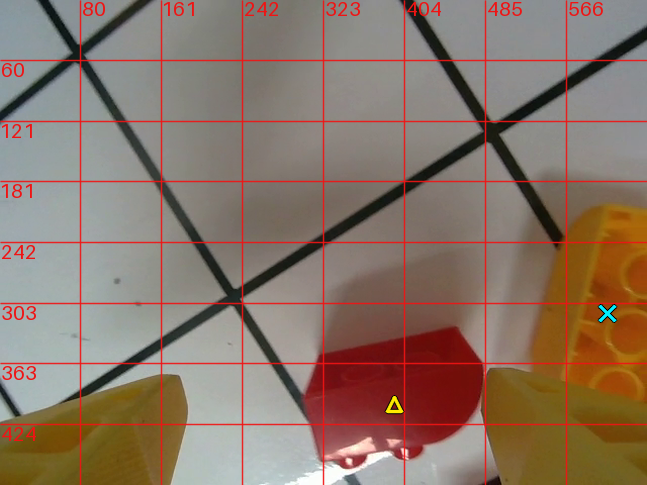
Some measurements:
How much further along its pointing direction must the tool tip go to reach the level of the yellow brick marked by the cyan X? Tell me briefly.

Around 23 millimetres to go.

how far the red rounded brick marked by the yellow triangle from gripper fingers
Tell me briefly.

25 millimetres in a straight line.

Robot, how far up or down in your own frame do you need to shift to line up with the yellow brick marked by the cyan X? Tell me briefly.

Estimate: 6 millimetres up.

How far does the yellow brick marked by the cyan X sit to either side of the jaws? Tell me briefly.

Probably 77 millimetres right.

